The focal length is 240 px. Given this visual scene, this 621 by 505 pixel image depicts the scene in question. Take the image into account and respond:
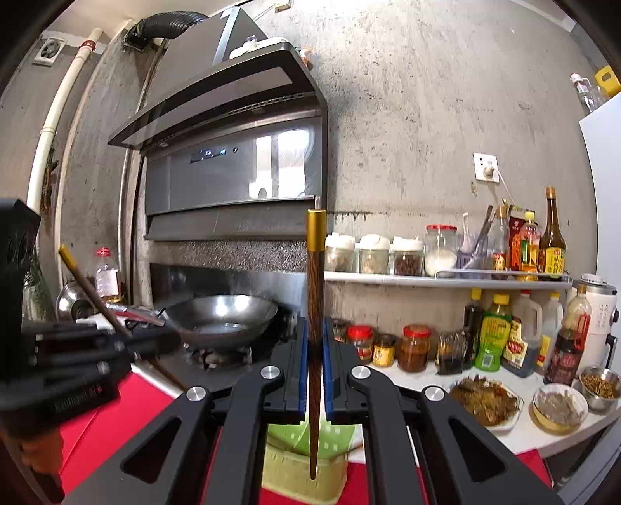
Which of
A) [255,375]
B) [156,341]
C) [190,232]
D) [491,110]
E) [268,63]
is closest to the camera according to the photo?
[255,375]

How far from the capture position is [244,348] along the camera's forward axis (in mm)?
639

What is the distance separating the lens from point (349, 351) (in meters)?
0.098

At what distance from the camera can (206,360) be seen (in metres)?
0.596

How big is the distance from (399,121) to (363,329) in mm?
658

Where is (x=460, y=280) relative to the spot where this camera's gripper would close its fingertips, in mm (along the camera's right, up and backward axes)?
(359, 0, -377)

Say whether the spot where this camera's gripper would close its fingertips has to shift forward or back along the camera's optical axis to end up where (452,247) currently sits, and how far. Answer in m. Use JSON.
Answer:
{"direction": "forward", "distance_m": 0.410}

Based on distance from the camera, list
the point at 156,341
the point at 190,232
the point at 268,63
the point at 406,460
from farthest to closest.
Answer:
the point at 190,232 > the point at 268,63 > the point at 156,341 > the point at 406,460

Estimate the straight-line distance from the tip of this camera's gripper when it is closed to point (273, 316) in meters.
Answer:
0.533

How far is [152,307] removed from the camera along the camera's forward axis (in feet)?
3.536

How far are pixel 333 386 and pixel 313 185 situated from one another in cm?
66.3

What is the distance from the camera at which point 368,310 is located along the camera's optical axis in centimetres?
72.1

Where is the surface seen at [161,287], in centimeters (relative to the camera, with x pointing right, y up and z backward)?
(-76.8, -11.1, -102.9)

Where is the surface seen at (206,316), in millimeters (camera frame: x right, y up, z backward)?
(-374, -177, -765)

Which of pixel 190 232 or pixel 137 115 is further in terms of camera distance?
pixel 190 232

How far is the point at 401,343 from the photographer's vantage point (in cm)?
63.6

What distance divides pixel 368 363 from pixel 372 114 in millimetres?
785

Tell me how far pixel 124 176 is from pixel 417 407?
1.497 metres

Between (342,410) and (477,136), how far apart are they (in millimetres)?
834

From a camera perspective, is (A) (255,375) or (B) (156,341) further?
(B) (156,341)

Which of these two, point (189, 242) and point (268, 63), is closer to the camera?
point (268, 63)

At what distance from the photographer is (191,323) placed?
0.713m

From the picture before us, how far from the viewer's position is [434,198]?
0.623m

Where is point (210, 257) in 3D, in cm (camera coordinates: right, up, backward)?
(-40.9, 3.3, -89.6)

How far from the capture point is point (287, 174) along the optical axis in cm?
69.6

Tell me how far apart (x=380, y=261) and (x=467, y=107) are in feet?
2.020

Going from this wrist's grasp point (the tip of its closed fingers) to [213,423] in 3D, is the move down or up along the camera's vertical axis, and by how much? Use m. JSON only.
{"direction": "down", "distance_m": 0.017}
